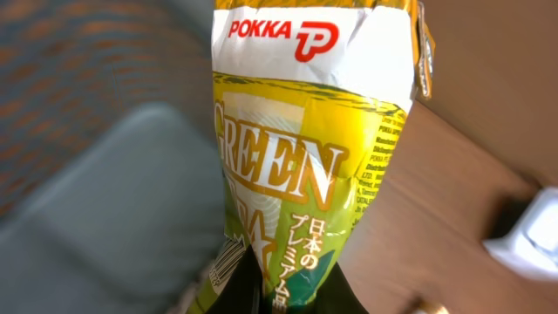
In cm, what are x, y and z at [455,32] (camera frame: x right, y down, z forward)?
(24.9, -17.8, 39.8)

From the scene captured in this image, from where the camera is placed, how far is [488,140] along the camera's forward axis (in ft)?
1.725

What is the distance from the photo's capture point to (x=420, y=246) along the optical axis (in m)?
0.476

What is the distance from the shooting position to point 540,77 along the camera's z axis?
382 mm

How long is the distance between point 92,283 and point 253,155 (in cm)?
41.1

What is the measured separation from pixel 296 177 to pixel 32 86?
1.253 feet

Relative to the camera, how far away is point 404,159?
1.650 ft

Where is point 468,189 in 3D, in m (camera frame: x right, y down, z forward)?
(0.344, 0.058, 0.512)

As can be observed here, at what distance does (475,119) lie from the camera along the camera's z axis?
0.504 m

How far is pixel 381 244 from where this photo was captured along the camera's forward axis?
1.528 feet

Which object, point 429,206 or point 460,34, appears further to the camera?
point 429,206

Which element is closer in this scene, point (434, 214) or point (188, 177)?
point (188, 177)

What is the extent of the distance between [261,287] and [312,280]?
0.016 m

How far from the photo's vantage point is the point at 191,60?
0.464 meters

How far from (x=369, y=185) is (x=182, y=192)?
0.372 meters

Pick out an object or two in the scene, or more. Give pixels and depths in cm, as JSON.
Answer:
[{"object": "green tea pack", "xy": [304, 131], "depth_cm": 6.3}]

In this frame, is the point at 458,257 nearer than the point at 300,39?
No

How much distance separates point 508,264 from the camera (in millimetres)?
488
